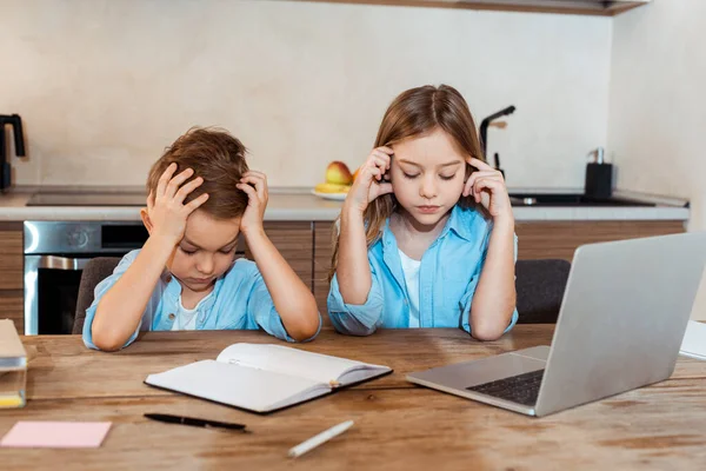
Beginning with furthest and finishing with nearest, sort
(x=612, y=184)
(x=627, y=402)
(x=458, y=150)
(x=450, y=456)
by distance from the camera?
(x=612, y=184) → (x=458, y=150) → (x=627, y=402) → (x=450, y=456)

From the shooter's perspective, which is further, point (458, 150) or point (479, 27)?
point (479, 27)

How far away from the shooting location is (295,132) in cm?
319

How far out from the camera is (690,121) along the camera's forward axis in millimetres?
2869

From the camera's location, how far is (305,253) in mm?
2697

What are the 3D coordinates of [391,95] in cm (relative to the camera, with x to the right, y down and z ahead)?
(14, -52, 324)

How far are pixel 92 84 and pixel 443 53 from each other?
1.28m

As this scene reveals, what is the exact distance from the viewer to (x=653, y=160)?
3.10 metres

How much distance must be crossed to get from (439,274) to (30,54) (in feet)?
6.26

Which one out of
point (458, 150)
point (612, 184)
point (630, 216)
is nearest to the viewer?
point (458, 150)

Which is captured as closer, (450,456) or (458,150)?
(450,456)

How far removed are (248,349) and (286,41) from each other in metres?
2.01

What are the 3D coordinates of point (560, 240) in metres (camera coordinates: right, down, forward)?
(0.68, 0.02, 2.84)

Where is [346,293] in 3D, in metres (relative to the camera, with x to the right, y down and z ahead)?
(-0.01, 0.11, 1.61)

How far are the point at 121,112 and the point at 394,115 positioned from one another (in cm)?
164

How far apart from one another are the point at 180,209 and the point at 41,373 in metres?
0.35

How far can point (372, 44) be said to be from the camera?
321 cm

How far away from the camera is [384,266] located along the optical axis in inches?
69.9

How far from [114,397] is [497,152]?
2.43 meters

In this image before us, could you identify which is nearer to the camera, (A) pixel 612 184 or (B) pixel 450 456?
(B) pixel 450 456

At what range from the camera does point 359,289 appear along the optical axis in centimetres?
161

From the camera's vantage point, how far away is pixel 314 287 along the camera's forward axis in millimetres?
2717

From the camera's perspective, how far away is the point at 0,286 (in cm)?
255
